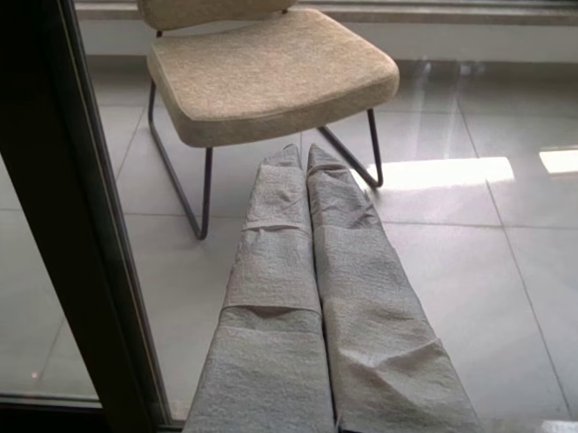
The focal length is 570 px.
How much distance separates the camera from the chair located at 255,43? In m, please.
around 1.62 m

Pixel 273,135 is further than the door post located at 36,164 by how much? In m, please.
around 0.76 m

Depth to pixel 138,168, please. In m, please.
around 1.79 m

